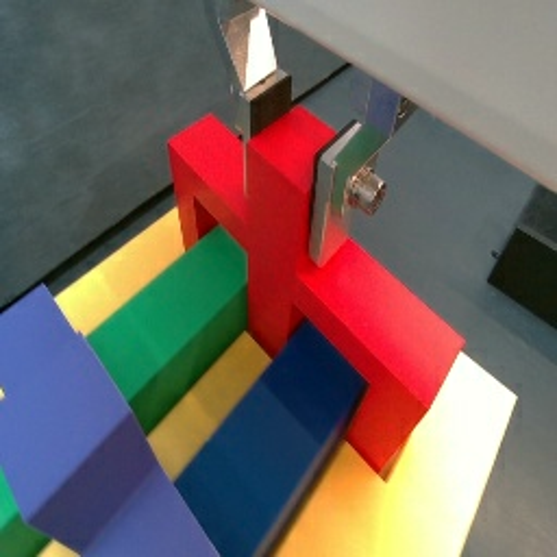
How big is the depth gap between the surface at <494, 175> and the surface at <516, 233>? A rough figure will do. I'd say 12 cm.
Please estimate how far the surface at <516, 233> lies from the surface at <225, 514>. A rough figure will do. I'd say 27 cm.
Check whether the distance from the camera to the surface at <114, 273> exceeds 40 cm. no
Can you estimate how far the surface at <538, 510> is from the surface at <114, 273>? A rough figure will do. I get 29 cm.
Depth reading at the surface at <225, 514>? A rough figure will do. Its depth is about 13 cm.
Let me know whether the surface at <538, 510> is farther from the camera than 40 cm. no
Compute the depth of the surface at <57, 260> in camera coordinates. A rough figure will do. Roughly 29 cm from the viewpoint.
Does the surface at <368, 290> lie beyond 30 cm of the camera? no
